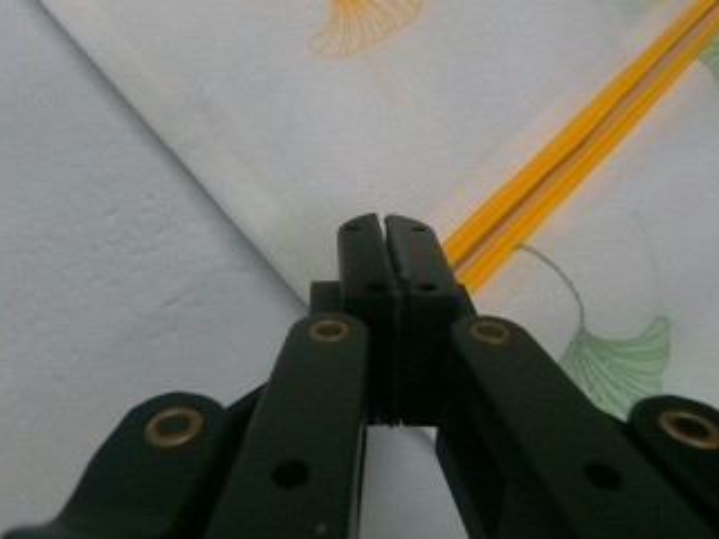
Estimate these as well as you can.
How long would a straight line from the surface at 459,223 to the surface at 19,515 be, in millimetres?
~122 mm
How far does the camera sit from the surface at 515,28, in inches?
Estimated at 6.3 in.
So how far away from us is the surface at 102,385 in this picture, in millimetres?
Maybe 106 mm.
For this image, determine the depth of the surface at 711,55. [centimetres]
That's 17.7 cm.
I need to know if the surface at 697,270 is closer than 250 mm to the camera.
yes
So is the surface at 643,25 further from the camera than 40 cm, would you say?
no
